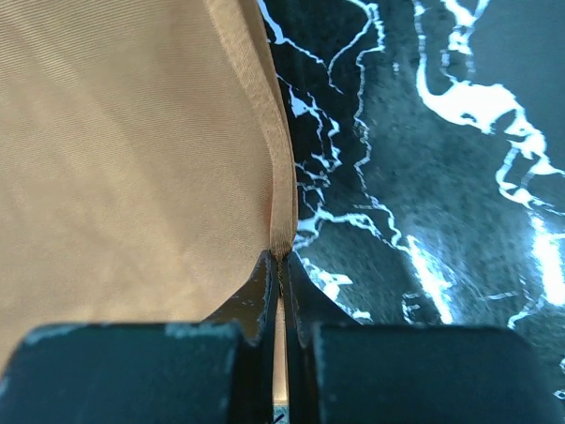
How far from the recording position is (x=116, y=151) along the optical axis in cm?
13.3

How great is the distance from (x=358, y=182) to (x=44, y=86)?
0.112 metres

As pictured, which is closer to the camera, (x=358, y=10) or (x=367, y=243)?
(x=358, y=10)

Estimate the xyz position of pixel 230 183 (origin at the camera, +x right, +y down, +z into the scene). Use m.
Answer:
(-0.020, -0.011, 0.138)

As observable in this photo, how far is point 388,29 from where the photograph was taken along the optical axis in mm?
106

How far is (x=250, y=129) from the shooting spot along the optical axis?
12.6cm

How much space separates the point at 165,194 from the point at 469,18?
0.384ft

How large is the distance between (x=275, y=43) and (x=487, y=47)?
0.206ft

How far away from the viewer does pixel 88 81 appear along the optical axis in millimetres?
119

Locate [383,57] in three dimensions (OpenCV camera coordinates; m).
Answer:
(0.031, -0.047, 0.110)

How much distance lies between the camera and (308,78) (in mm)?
115

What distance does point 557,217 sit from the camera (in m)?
0.139

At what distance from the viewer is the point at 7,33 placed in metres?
0.112

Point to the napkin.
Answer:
[123, 152]

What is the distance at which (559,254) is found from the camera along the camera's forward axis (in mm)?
150

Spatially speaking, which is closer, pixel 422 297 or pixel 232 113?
pixel 232 113

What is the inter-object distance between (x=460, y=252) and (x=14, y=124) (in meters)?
0.177

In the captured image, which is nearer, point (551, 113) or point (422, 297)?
point (551, 113)
